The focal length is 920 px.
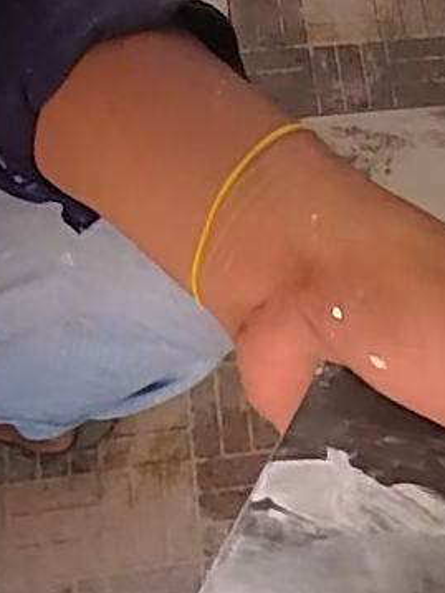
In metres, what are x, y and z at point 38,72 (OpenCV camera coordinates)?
(-0.062, -0.076, 0.308)

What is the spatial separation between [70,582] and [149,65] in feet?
1.599

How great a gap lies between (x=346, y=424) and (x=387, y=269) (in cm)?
3.8

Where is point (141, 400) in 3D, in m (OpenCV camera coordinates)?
(-0.034, 0.043, 0.413)

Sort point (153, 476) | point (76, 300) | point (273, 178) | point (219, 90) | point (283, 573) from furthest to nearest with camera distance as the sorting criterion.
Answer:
point (153, 476) > point (76, 300) > point (219, 90) > point (273, 178) > point (283, 573)

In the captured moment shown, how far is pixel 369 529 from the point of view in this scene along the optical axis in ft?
0.675

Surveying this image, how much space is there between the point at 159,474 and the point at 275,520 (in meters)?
0.510

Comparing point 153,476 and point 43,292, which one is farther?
point 153,476

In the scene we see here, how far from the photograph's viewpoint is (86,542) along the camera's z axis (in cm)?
69.5

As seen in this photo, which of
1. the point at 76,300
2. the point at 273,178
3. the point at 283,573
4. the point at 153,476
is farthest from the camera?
the point at 153,476

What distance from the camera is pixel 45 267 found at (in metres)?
0.363

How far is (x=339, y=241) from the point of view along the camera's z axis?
0.721ft

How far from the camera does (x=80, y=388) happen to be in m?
0.388

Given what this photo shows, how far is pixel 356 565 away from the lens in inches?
7.90

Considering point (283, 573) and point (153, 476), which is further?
point (153, 476)

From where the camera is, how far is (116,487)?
0.703 metres

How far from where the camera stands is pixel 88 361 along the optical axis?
14.80 inches

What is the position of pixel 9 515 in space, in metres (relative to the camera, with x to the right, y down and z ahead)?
(-0.149, 0.150, 0.697)

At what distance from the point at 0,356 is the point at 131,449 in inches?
13.31

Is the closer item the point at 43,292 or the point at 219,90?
the point at 219,90

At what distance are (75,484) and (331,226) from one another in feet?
1.694

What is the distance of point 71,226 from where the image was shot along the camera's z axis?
355 millimetres

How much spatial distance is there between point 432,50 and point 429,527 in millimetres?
641
